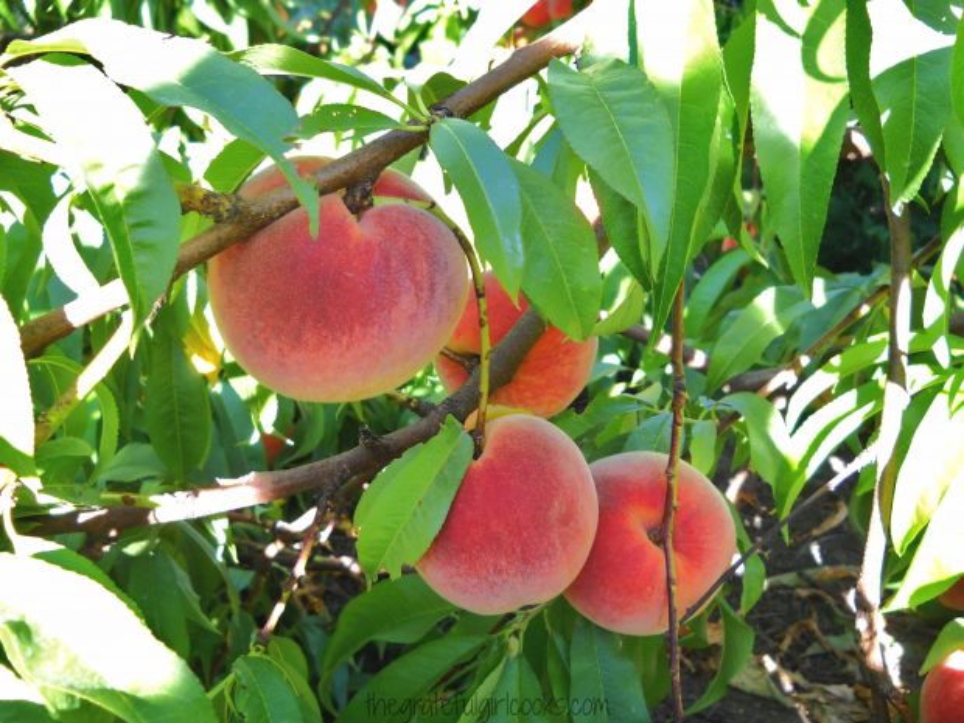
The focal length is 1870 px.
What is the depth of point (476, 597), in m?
0.69
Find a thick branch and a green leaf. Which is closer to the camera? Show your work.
Thick branch: pixel (324, 182), depth: about 56.8 cm
Green leaf: pixel (187, 86), depth: about 50.0 cm
Compare the depths: 50.0 < 56.8
Closer: green leaf
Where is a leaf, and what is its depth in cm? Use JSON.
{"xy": [112, 170], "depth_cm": 48.3}
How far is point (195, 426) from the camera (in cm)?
81.0
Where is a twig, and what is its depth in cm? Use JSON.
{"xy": [305, 473], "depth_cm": 68.6}
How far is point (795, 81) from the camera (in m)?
0.57
